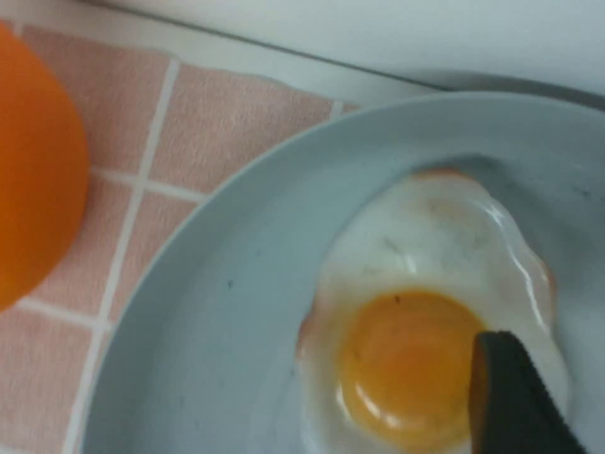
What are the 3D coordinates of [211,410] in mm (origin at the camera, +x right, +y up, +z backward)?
(-24, -48, -153)

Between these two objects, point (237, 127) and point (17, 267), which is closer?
point (17, 267)

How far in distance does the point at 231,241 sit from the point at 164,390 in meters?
0.04

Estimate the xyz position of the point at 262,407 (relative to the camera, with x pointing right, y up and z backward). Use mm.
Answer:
(-10, -47, -151)

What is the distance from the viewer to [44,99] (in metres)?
0.13

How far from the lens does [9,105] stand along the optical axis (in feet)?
0.41

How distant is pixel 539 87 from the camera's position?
145mm

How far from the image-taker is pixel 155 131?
0.546 ft

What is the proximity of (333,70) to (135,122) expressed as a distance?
2.29 inches

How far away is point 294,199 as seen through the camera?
0.15 meters

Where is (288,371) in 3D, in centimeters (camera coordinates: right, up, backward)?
(-0.4, -3.8, -15.1)

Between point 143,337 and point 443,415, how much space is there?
0.08m

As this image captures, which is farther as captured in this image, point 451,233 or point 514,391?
point 451,233

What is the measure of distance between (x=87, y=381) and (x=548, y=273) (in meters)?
0.13

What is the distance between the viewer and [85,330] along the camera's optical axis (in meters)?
0.16

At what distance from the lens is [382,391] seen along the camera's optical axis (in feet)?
0.46

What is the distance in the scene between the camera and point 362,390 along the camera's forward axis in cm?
14.2

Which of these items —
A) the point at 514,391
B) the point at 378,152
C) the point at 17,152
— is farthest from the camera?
the point at 378,152

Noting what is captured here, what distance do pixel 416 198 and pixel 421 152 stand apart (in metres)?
0.01

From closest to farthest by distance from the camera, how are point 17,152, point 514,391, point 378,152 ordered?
point 514,391, point 17,152, point 378,152

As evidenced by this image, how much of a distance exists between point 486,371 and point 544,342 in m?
0.06

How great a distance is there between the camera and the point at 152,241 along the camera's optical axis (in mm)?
163
